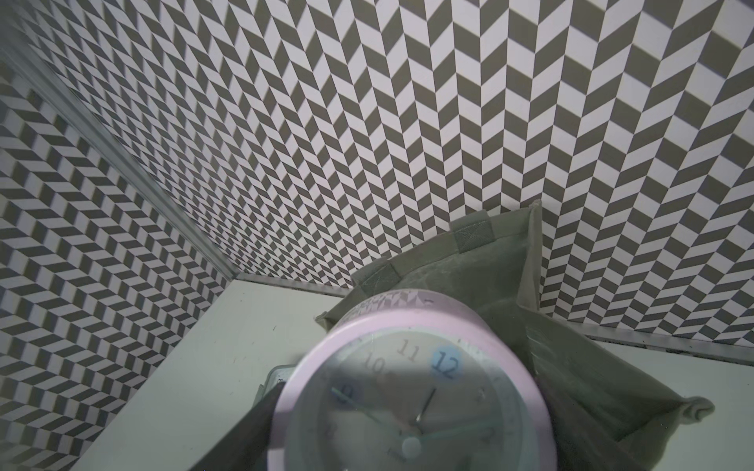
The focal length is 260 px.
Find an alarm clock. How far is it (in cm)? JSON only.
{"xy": [412, 393], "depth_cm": 9.2}
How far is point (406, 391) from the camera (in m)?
0.092
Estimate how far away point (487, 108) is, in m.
0.284
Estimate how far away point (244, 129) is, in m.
0.419
